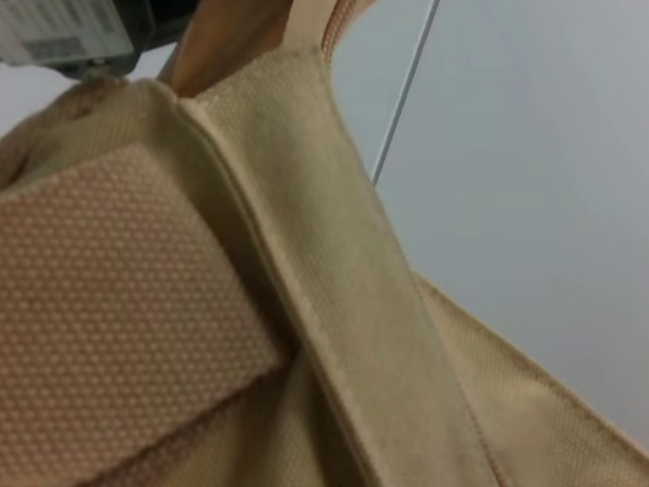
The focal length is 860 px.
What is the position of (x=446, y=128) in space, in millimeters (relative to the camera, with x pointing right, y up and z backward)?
(67, 63, -472)

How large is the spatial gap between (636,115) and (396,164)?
13.0 cm

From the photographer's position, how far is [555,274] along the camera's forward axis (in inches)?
16.97

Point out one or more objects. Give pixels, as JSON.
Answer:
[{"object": "zipper", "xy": [486, 459]}]

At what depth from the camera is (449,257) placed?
1.504 ft

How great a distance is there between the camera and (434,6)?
0.482m

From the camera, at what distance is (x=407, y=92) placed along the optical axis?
484mm

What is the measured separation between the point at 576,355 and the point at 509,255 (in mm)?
61

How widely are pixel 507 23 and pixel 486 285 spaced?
144 mm

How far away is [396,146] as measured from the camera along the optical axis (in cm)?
48.3

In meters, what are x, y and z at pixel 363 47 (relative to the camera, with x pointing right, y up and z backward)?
(0.022, 0.114, -0.501)

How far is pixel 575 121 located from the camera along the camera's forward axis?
440 millimetres

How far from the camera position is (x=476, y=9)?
0.475 m

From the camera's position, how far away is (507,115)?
457 mm

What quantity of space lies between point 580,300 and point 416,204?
0.104 m
